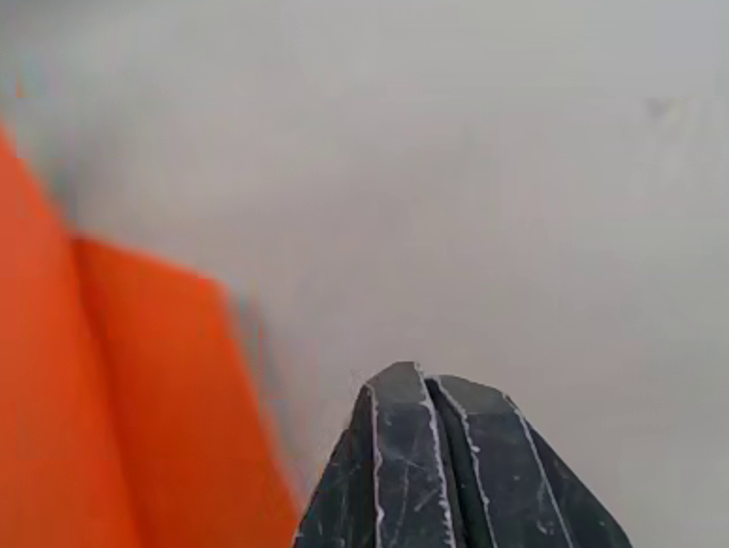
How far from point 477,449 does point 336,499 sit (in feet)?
0.047

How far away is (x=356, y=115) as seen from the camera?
0.154 metres

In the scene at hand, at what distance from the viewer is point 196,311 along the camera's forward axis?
0.443ft

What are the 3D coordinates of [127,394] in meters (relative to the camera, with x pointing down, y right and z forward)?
(0.021, -0.041, 0.129)

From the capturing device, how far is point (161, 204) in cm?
14.6

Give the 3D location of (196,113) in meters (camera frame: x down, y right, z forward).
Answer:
(-0.034, -0.035, 0.158)

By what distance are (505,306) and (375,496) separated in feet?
0.232

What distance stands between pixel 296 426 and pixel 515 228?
5.5 centimetres

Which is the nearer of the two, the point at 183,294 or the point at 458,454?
the point at 458,454

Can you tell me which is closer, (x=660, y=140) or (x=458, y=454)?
(x=458, y=454)

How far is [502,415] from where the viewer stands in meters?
0.076

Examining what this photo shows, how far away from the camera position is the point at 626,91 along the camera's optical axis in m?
0.157

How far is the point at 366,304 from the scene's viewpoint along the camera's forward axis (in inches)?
5.14

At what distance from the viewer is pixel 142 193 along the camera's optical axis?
0.147 meters

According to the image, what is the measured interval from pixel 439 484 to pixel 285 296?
7.2 centimetres

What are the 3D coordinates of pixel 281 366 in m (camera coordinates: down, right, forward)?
(0.016, -0.014, 0.126)

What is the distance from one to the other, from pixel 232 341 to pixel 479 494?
7.4cm

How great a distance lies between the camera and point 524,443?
7.2 centimetres

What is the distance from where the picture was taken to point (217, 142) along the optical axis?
15.3 centimetres

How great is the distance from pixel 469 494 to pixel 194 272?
0.279 ft
